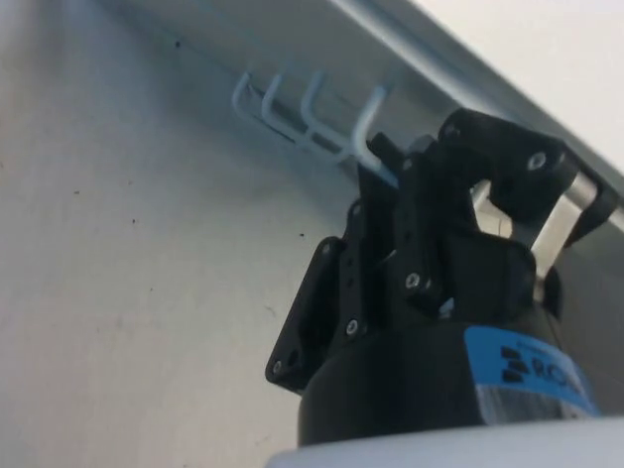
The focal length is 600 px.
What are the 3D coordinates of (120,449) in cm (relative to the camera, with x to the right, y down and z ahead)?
(-16.7, 18.8, 52.7)

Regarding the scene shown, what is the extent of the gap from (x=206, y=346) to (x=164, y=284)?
0.231ft

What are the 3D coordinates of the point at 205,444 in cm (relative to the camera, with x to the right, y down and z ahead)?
(-9.7, 19.4, 55.3)

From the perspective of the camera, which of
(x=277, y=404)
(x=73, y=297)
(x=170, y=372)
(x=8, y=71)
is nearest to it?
(x=8, y=71)

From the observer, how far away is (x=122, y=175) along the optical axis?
474 mm

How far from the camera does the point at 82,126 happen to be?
17.94 inches

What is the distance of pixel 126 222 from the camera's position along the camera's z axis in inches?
19.01

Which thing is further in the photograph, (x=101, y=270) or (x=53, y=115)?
(x=101, y=270)

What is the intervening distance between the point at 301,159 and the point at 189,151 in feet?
0.31

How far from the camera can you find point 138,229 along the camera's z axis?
0.49 m

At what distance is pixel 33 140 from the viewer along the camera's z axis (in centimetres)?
44.7

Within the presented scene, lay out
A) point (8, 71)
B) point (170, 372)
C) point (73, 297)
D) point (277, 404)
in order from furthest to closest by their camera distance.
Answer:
1. point (277, 404)
2. point (170, 372)
3. point (73, 297)
4. point (8, 71)

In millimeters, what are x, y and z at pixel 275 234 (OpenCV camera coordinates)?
(-32, 0, 528)

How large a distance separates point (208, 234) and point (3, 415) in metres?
0.22

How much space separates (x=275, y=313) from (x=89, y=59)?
0.26m

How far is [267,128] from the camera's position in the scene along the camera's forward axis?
0.50 m

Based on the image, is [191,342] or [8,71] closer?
[8,71]

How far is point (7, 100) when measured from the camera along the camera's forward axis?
1.429ft

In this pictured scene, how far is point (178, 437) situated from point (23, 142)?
28.3 cm

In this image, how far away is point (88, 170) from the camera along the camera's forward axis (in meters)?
0.46

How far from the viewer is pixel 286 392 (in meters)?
0.57

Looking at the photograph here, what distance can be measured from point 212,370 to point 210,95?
239 millimetres
